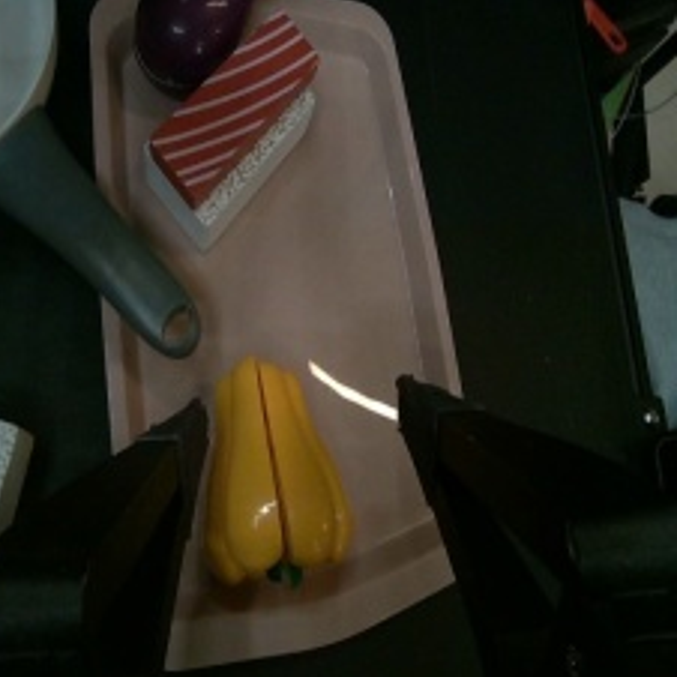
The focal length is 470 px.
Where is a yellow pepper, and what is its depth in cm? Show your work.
Location: (277, 492)
Opposite edges: (211, 476), (328, 452)
Size in the image = √((328 − 211)² + (476 − 452)²) = 119 px
Physical size ≈ 4.5 cm
Depth = focal length × physical size / size in the image = 470 × 4.5 / 119 = 17.8 cm
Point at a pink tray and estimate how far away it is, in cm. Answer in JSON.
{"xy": [331, 268], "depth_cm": 24.0}
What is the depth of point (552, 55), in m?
0.316
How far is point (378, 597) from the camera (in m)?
0.199
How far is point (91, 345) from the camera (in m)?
0.204
